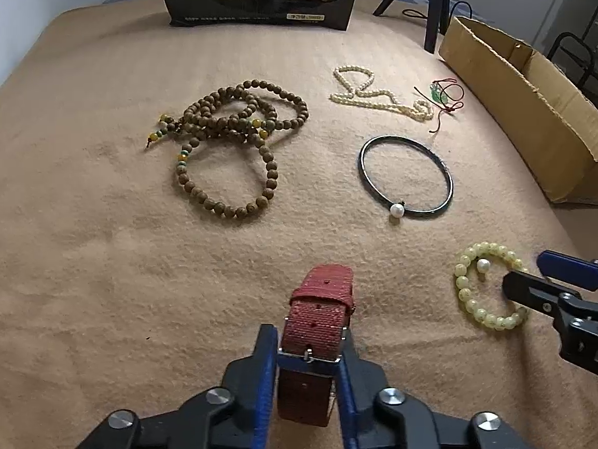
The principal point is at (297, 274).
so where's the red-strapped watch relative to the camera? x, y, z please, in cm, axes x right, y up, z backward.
(0.7, -1.6, -10.4)
